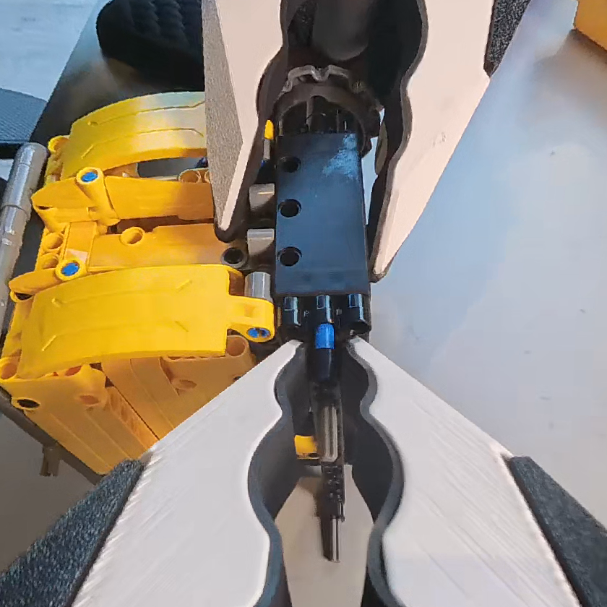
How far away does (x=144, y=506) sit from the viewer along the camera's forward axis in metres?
0.082

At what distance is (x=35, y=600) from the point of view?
68 mm

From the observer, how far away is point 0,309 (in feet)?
0.537

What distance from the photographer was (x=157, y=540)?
76 mm

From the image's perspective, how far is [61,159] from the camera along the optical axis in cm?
19.7

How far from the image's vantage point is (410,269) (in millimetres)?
302

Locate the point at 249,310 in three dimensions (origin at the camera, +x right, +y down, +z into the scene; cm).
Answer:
(-1.4, 0.4, 15.5)

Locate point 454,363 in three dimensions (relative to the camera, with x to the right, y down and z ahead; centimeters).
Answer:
(6.9, 3.1, 26.1)

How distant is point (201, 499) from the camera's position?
0.083m

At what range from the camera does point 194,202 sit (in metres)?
0.183

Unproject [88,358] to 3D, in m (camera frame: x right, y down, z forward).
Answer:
(-0.053, 0.016, 0.148)

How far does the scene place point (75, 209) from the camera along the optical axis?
0.604 feet
